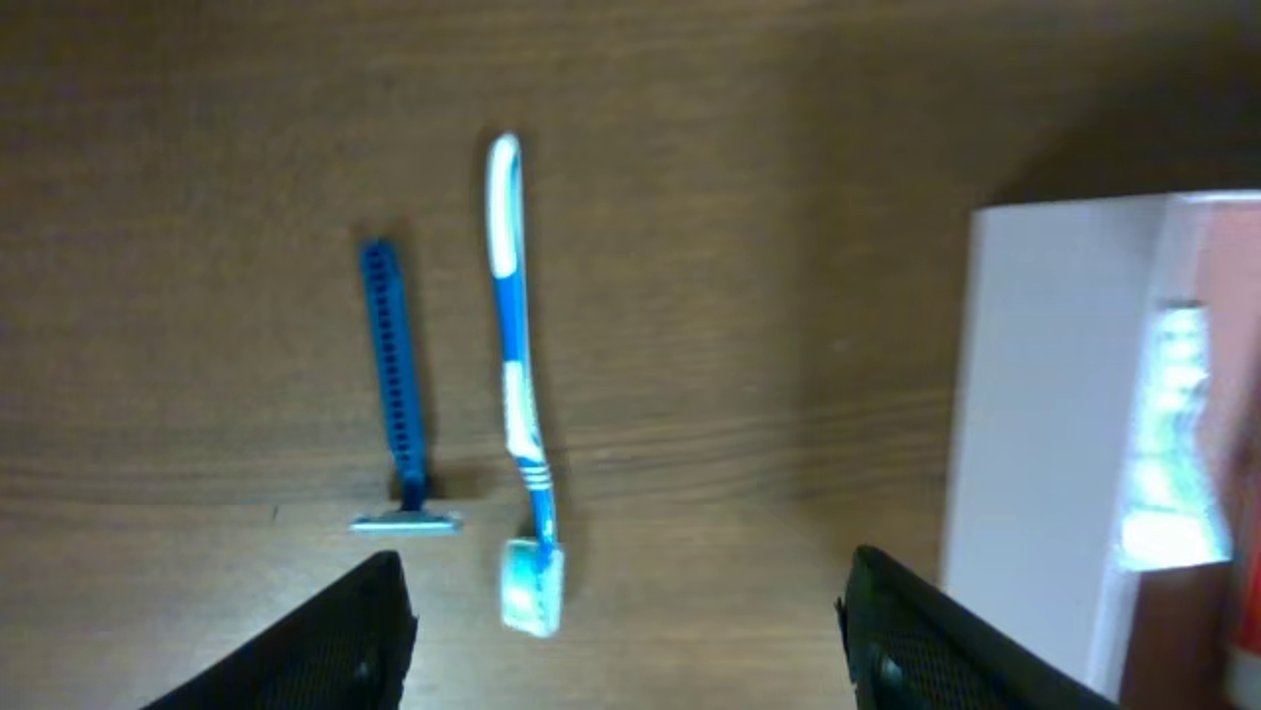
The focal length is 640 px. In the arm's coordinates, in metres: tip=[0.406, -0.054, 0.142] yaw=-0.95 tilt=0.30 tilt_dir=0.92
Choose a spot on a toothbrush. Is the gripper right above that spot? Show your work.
Toothbrush: pixel (532, 582)
Going straight down, the gripper lands at: (665, 380)
Gap right in the image ≈ -0.049 m
Gap up in the image ≈ -0.081 m
Image right, in the arm's axes = (cos(yaw), sin(yaw)) = (cos(-0.95), sin(-0.95)) = (0.582, -0.813)
Image up, in the arm's axes = (-sin(yaw), cos(yaw)) = (0.813, 0.582)
Move = gap right · image right + gap up · image up = -0.049 · (0.582, -0.813) + (-0.081) · (0.813, 0.582) = (-0.094, -0.007) m
Target = tip + move = (0.406, -0.054) + (-0.094, -0.007) = (0.312, -0.061) m
Length of the move = √((-0.094)² + (-0.007)²) = 0.094 m
Lined up (within 0.02 m)? 0.094 ≥ 0.02, so no
